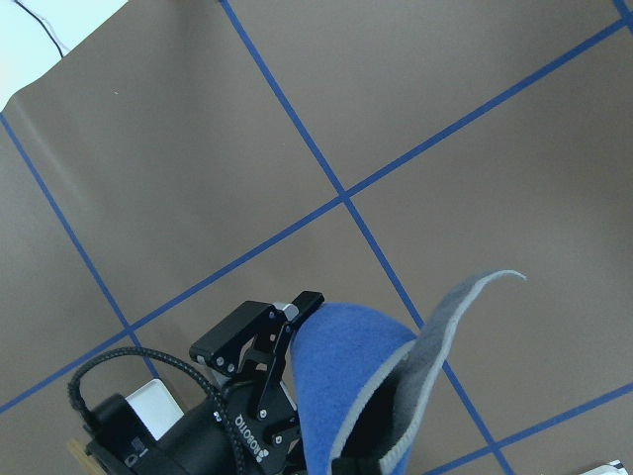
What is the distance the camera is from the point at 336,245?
2.078 ft

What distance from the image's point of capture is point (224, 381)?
33.0 centimetres

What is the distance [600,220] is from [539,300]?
4.83 inches

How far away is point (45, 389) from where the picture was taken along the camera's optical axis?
765 mm

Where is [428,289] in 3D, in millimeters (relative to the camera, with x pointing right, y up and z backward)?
(149, -72, -614)

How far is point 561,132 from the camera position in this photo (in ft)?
1.83

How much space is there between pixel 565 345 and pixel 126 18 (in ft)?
2.46

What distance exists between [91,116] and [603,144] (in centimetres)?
70.2

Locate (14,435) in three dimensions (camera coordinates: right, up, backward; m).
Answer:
(-0.528, -0.348, -0.791)

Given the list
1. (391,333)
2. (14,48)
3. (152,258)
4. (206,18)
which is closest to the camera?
(391,333)

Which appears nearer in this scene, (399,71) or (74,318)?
(399,71)

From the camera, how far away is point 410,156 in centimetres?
59.8

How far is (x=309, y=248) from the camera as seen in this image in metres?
0.64

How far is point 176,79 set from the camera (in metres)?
0.65

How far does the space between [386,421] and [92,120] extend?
2.225 ft

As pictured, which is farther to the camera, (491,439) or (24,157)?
(24,157)

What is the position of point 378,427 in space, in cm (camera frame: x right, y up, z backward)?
(2.2, -7.0, -16.7)

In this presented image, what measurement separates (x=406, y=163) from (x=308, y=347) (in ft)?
1.33

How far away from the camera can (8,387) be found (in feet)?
2.56

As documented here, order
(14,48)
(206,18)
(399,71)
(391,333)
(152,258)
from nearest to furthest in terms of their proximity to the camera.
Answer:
(391,333)
(399,71)
(206,18)
(152,258)
(14,48)

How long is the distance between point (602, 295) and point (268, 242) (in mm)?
439

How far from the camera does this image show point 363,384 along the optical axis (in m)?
0.18

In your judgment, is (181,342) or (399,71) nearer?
(399,71)
